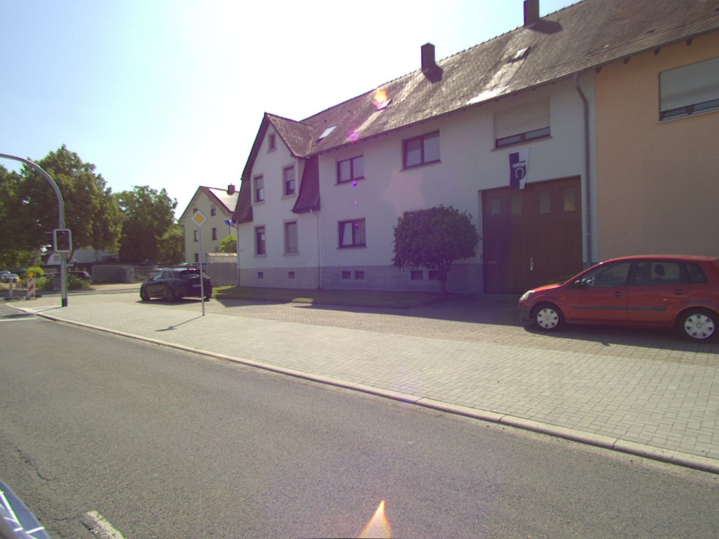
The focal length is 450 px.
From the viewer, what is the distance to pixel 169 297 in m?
19.0

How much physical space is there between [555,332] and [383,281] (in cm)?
1095

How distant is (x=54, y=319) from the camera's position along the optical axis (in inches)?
626

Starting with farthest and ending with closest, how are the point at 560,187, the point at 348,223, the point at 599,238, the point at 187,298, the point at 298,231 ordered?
1. the point at 298,231
2. the point at 348,223
3. the point at 187,298
4. the point at 560,187
5. the point at 599,238

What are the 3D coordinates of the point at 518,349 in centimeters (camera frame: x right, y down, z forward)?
(282, 138, 799)

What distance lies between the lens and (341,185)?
22200 mm

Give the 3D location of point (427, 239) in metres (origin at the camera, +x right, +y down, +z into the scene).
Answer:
(2.17, -0.93, 14.36)

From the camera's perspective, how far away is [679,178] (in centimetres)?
1180

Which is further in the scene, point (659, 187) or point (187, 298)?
point (187, 298)

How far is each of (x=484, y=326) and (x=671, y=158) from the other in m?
6.87

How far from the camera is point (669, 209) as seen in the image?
12.3 m

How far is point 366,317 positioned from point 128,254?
6089 cm

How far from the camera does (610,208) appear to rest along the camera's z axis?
42.7ft

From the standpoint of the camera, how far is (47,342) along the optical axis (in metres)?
10.5

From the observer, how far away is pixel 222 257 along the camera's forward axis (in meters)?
37.4

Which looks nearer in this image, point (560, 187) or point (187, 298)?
point (560, 187)

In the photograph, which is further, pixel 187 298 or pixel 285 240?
pixel 285 240

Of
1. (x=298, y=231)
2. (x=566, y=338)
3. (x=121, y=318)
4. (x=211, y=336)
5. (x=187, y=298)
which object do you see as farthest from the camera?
(x=298, y=231)

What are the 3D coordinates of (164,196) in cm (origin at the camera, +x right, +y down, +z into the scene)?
(-2884, -1047, 6594)

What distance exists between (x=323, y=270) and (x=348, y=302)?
5.68m

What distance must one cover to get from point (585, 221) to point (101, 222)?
132ft

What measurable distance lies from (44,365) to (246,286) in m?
20.5

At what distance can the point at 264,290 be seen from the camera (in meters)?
26.6
